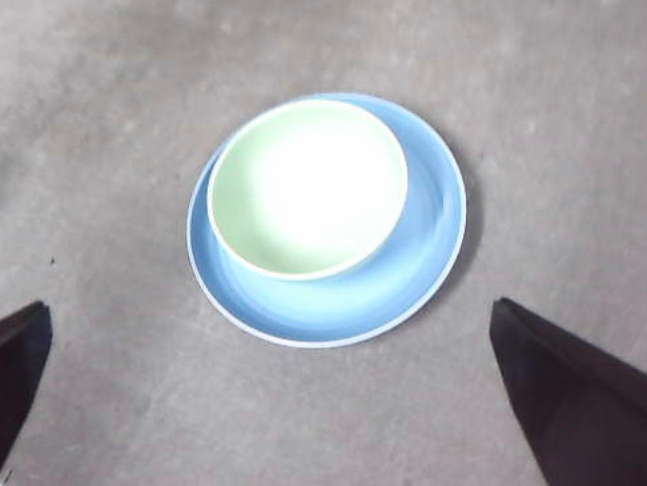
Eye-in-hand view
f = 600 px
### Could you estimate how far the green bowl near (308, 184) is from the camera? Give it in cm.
45.3

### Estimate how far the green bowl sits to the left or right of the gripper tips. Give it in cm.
right: 2.9

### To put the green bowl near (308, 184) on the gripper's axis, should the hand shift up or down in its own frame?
down

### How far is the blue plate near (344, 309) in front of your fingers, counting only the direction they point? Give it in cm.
24.0

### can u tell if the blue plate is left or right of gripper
right

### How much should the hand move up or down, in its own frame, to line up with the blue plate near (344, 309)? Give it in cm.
down: 15.9

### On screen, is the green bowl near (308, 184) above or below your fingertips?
above

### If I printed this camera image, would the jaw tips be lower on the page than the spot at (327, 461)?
no

